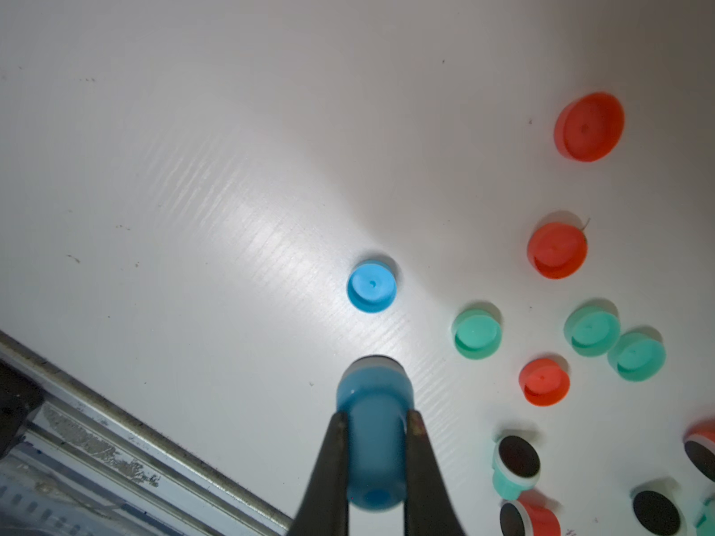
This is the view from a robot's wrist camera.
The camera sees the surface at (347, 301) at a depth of 16.7cm.
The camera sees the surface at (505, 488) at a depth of 18.7cm.
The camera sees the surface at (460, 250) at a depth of 15.3cm.
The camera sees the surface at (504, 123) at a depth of 13.3cm.
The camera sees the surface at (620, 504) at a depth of 20.4cm.
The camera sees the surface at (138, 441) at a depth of 21.1cm.
